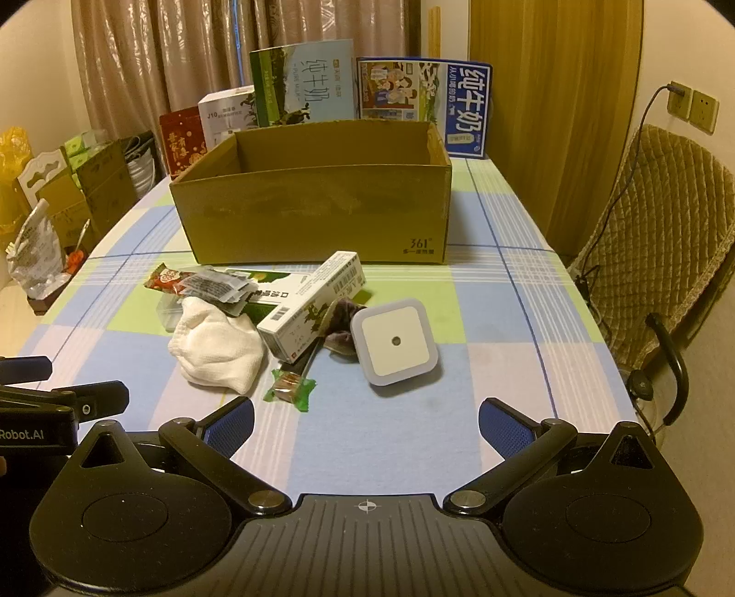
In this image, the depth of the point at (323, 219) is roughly thirty-eight centimetres.
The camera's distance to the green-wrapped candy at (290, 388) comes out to twenty-eight centimetres.
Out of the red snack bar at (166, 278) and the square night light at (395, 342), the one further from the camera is the red snack bar.
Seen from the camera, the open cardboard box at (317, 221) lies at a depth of thirty-eight centimetres.
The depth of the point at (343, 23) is one hundred seven centimetres.
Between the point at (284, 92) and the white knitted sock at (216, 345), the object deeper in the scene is the point at (284, 92).
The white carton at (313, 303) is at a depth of thirty-one centimetres.
